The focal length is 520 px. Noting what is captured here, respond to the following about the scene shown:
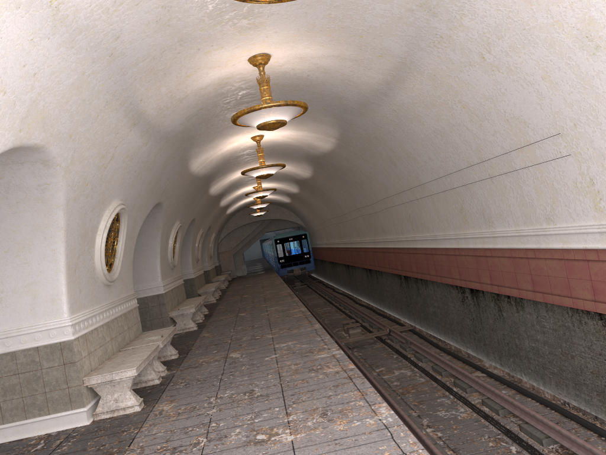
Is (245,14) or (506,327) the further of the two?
(506,327)

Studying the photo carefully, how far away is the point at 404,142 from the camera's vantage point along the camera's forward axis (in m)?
8.88

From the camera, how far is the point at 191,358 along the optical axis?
8739 mm

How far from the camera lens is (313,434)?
4.37 m

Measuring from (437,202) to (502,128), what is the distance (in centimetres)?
320

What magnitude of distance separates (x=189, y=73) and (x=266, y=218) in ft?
80.2

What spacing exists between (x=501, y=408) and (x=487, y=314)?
6.87 ft

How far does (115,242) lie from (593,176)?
6.40 meters

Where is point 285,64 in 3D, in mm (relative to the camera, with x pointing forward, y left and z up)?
(7194, 239, 2227)

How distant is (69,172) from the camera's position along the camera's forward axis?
5.50 meters

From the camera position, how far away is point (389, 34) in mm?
5844

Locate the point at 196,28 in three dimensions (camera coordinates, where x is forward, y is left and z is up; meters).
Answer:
(5.32, 1.08, 2.01)

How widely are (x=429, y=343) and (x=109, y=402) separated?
680 cm

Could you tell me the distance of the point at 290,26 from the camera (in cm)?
595

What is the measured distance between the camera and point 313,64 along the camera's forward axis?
718 centimetres

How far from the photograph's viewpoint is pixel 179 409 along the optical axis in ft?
19.2

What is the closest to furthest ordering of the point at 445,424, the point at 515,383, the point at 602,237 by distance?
1. the point at 602,237
2. the point at 445,424
3. the point at 515,383

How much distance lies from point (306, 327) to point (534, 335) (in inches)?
156

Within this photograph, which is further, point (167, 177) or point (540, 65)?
point (167, 177)

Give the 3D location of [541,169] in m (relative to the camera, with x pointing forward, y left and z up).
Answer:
(5.84, -2.65, 0.64)

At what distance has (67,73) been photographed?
436 cm

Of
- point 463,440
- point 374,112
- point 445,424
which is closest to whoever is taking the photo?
point 463,440

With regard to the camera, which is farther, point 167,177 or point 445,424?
point 167,177
